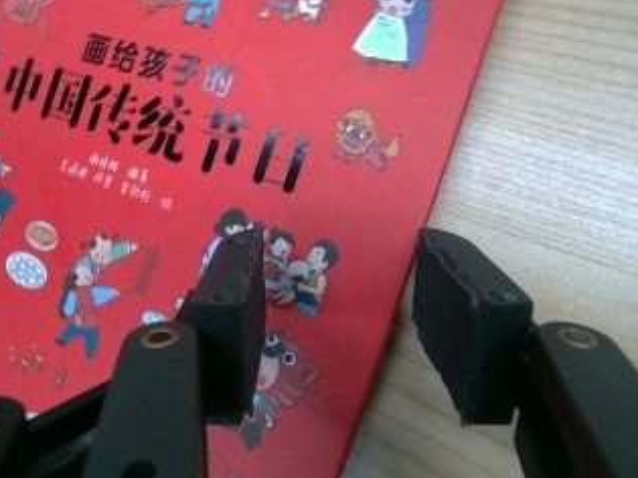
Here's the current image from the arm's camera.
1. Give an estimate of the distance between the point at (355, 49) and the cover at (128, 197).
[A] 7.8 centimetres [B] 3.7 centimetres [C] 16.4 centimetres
A
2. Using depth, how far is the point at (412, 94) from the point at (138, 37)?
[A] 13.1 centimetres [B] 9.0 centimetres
B
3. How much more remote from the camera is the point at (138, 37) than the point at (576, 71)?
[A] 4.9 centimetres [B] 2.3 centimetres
B
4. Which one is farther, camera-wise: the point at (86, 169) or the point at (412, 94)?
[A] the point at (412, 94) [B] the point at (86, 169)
B
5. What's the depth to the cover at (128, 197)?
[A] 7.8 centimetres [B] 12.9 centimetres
B
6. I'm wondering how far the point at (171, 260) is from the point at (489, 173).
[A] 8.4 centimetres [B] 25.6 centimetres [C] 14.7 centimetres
A
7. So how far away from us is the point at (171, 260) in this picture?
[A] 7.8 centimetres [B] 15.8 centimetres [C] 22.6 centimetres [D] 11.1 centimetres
D
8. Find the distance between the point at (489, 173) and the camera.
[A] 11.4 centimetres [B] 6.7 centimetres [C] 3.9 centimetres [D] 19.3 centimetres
A
